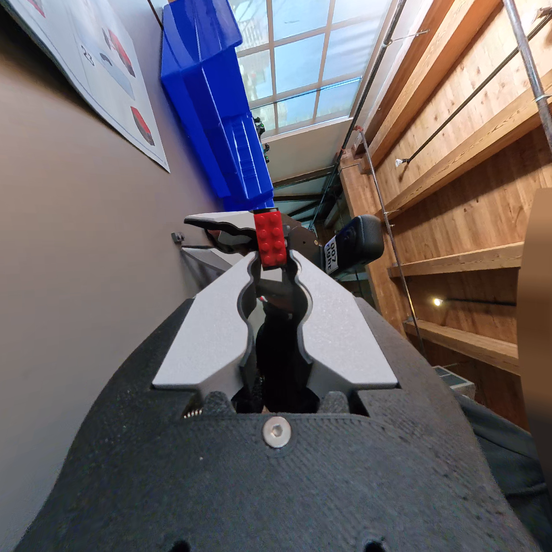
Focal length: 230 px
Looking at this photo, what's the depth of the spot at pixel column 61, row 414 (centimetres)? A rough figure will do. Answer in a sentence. Relative to the camera, the spot at pixel column 61, row 414 sits at a depth of 8 cm.
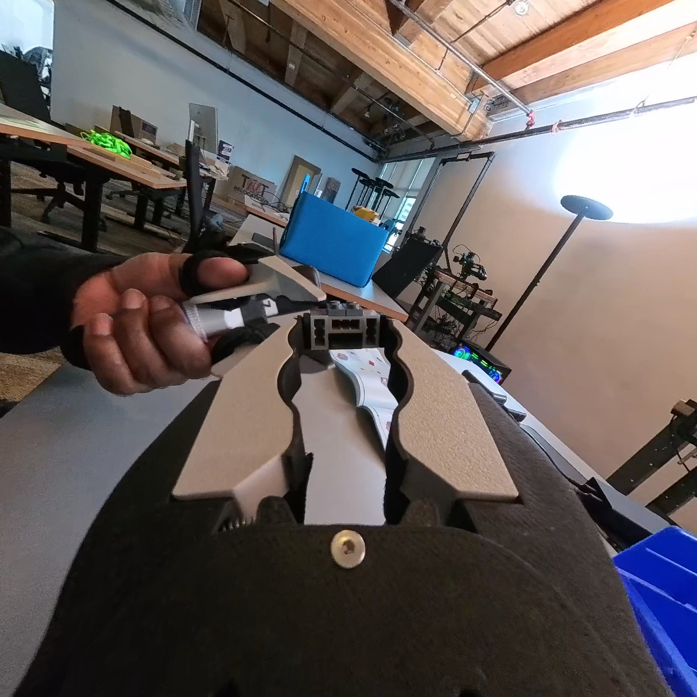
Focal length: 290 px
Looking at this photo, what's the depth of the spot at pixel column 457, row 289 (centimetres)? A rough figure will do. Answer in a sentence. Relative to the camera, the spot at pixel column 457, row 289 sits at a depth of 285 cm.
